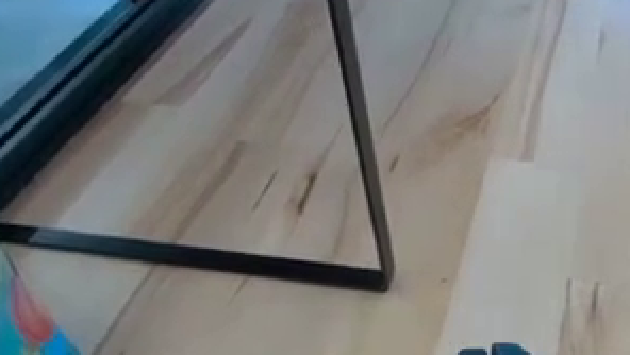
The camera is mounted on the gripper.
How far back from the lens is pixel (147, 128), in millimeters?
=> 392
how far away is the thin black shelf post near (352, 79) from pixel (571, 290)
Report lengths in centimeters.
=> 11.8
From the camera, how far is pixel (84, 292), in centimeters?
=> 30.4
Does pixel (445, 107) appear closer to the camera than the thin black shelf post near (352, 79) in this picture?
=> No.
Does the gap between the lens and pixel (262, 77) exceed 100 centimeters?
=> No.
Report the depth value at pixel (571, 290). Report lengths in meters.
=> 0.252
